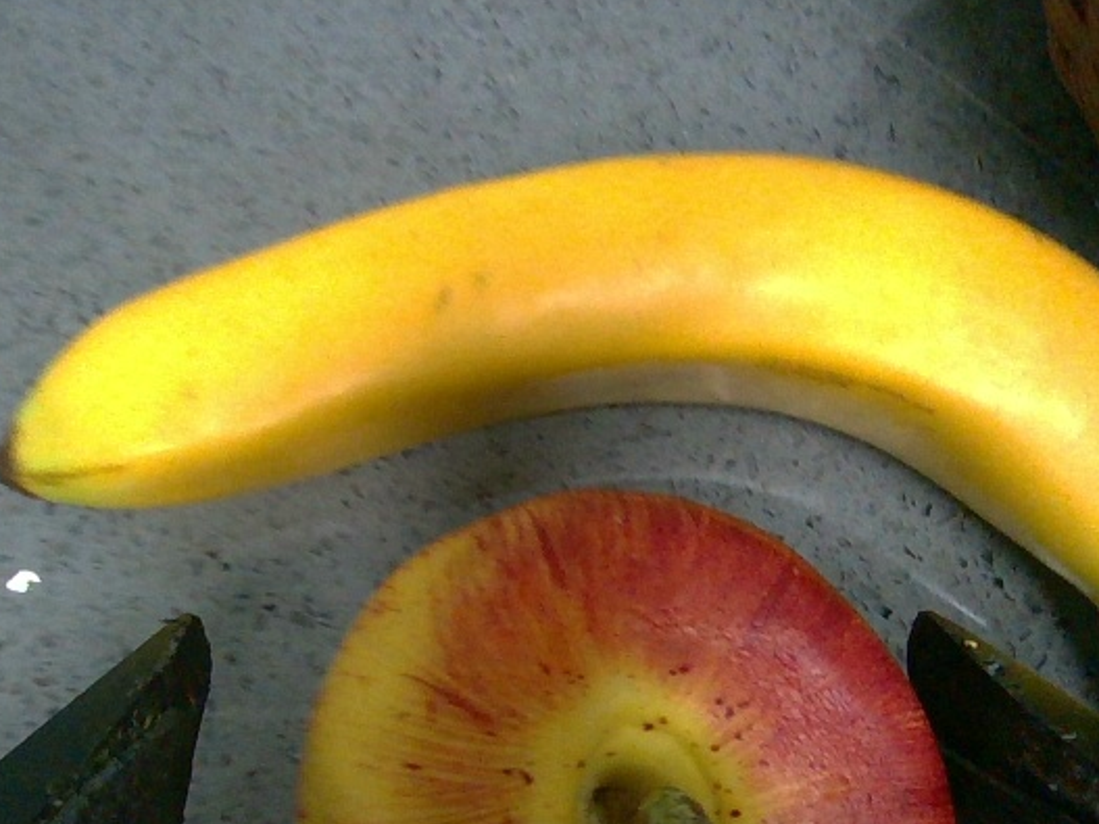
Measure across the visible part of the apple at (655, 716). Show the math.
Actual size ≈ 5.6 cm
Opposite edges: (313, 716), (922, 716)
Apparent size = 922 - 313 = 609 px
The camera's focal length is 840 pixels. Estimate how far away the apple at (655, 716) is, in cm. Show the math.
Depth = focal length * actual size / apparent size = 840 * 5.6 / 609 = 7.7 cm
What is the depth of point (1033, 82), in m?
0.169
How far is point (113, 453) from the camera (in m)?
0.124
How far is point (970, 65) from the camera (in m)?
0.171
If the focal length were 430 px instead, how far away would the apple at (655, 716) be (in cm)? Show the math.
Depth = focal length * actual size / apparent size = 430 * 5.6 / 609 = 4.0 cm
